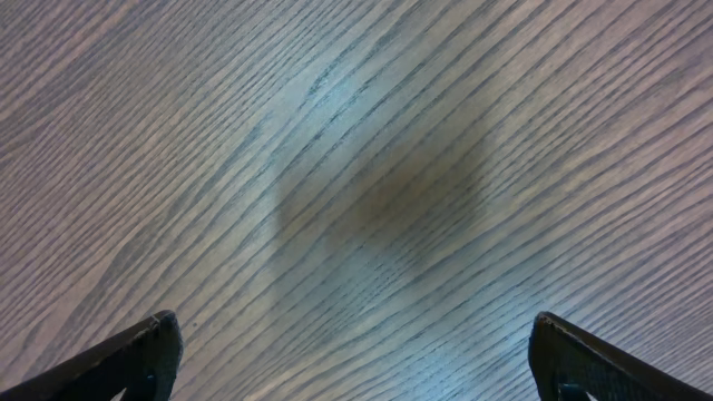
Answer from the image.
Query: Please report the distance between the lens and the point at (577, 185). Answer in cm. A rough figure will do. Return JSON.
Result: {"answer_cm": 19}
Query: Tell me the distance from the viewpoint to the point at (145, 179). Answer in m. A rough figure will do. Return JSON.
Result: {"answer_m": 0.21}
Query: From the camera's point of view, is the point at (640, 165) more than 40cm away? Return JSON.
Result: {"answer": false}
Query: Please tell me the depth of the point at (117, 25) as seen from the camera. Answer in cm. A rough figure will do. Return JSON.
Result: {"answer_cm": 20}
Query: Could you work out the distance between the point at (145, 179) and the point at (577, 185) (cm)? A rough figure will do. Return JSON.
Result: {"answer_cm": 24}
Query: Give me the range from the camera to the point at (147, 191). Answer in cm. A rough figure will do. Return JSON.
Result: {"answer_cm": 21}
